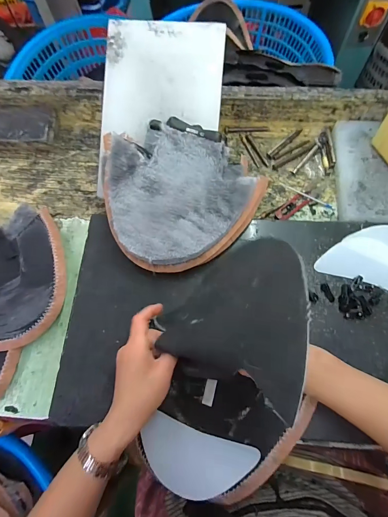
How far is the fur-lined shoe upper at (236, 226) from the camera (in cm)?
44.8
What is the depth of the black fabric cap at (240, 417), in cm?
33.8
